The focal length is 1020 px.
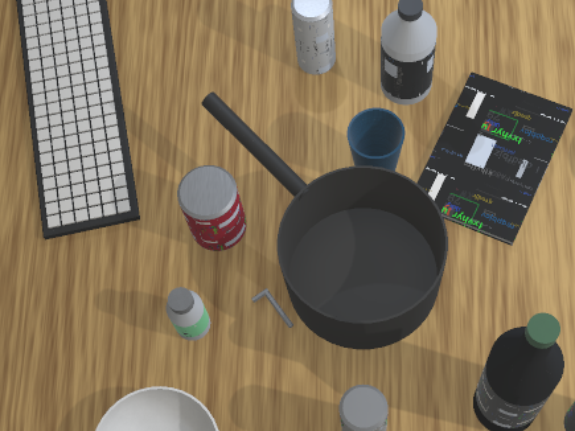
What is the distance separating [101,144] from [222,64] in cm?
20.8

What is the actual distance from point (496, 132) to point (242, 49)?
0.37 m

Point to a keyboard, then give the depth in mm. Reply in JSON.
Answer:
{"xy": [74, 99], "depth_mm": 1428}

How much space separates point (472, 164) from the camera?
134.6cm

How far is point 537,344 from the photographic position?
95.4 centimetres

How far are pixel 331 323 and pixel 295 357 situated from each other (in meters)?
0.10

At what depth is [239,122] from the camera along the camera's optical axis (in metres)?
1.26

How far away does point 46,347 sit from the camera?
51.23 inches

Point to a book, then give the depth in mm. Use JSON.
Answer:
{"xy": [493, 156], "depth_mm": 1348}

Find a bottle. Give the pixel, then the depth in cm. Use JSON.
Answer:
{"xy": [188, 313], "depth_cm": 122.0}

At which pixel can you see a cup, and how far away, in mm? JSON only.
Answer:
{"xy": [376, 138], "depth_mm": 1335}

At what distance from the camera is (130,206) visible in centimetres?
135.7

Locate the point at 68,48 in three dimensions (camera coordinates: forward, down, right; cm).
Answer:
(146.3, -23.7, -31.2)

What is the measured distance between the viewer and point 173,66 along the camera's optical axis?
1.46 m

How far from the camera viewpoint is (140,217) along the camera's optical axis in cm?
136.5

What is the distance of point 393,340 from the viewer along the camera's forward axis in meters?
1.25

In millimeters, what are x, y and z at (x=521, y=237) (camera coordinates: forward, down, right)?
(1312, 28, 298)
